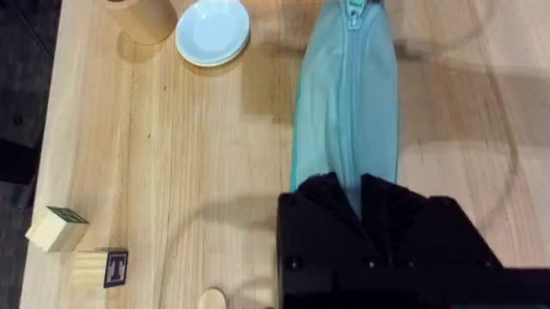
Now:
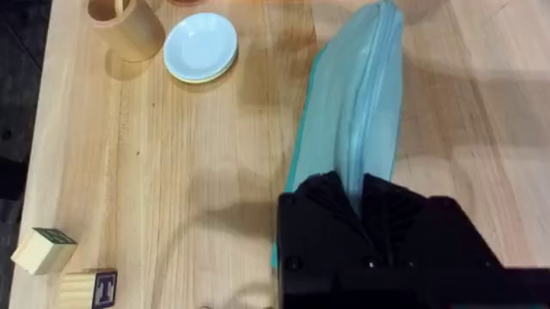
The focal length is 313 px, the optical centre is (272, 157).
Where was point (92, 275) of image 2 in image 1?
[104, 254]
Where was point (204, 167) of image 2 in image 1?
[214, 151]
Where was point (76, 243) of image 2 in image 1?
[88, 223]
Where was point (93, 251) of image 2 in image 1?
[104, 231]
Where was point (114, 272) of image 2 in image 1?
[125, 252]
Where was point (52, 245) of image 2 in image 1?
[65, 224]
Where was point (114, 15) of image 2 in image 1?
out of view
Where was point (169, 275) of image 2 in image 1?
[179, 256]
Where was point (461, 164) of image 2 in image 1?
[474, 152]
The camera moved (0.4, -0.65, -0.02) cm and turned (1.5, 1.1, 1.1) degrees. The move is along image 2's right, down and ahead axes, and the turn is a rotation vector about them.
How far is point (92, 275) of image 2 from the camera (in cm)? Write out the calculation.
Match in image 1: (104, 254)
Lens distortion: small
With the camera's turn undone = (104, 254) rotated by (-1.5, -1.1, -1.1) degrees = (97, 267)
Disparity in y = 267 - 275 = -8 px, too small to triangulate
Estimated depth ≈ 25.5 cm
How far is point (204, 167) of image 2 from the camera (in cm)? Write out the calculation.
Match in image 1: (214, 151)
Lens distortion: small
With the camera's turn undone = (214, 151) rotated by (-1.5, -1.1, -1.1) degrees = (208, 160)
Disparity in y = 160 - 167 = -7 px, too small to triangulate
Estimated depth ≈ 29.9 cm
